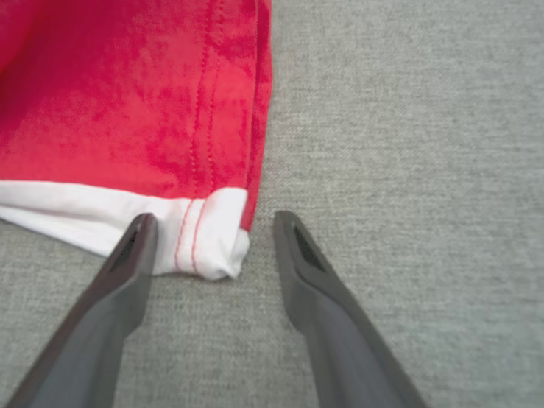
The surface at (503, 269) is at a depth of 4.0 inches.
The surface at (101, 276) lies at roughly 3.0 inches from the camera.
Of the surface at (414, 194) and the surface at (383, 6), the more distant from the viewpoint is the surface at (383, 6).
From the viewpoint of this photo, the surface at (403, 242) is 4.0 inches away.
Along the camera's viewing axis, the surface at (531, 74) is 5.3 inches out.
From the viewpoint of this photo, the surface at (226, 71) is 4.7 inches away.
